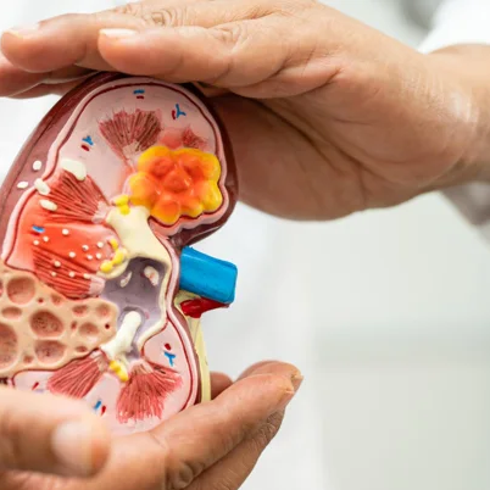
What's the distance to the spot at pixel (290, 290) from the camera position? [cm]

55 cm

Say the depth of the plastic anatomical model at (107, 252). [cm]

41 cm

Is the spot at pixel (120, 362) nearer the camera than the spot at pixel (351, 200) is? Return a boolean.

true

